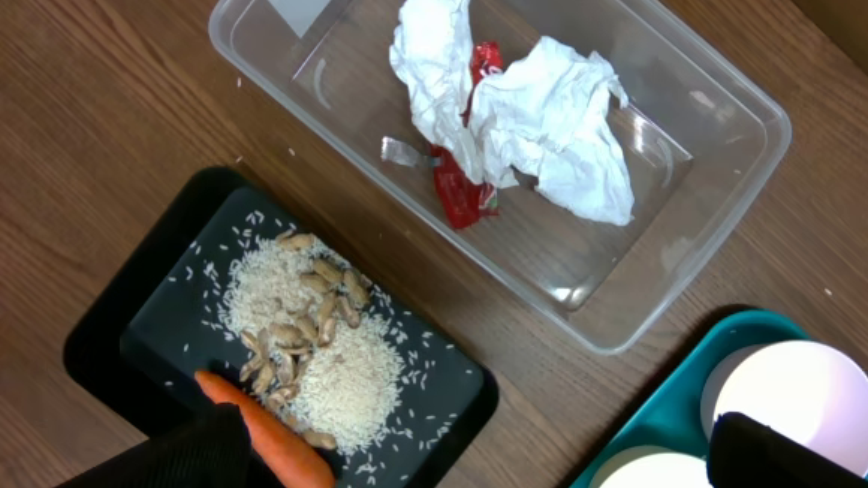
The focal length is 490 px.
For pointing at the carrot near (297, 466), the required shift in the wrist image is down.
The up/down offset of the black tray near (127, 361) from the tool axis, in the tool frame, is 163 millimeters down.
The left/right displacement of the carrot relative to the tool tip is 135 millimeters left.
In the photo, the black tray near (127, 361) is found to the left of the gripper.
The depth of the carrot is 357 millimeters.
